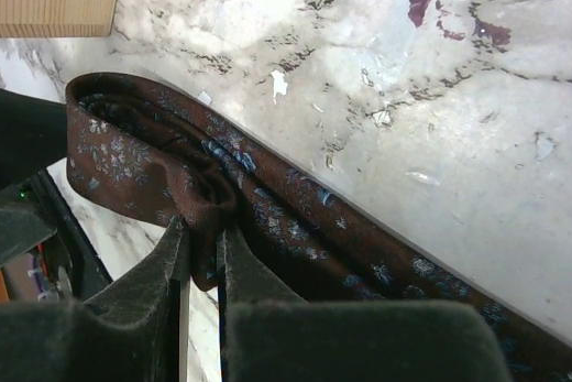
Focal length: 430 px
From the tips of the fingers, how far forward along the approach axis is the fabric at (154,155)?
1.1cm
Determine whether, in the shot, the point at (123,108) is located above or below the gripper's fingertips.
Above
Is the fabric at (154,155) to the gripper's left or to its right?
Left
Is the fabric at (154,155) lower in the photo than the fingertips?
No
